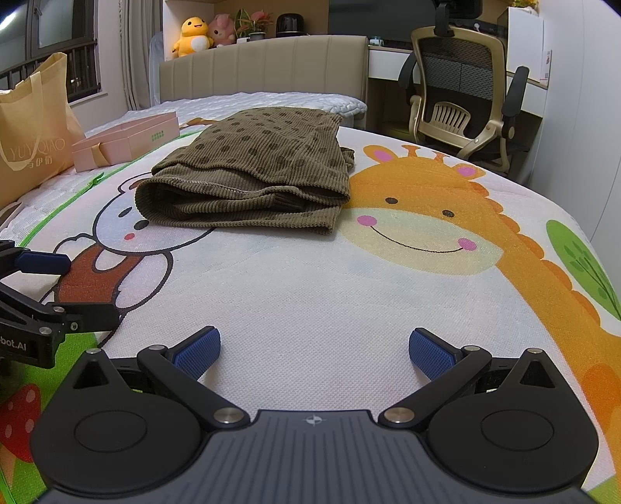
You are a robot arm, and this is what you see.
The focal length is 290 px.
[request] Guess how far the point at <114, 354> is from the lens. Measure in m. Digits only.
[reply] 0.145
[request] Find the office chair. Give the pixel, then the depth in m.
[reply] <462, 101>, 0.960 metres
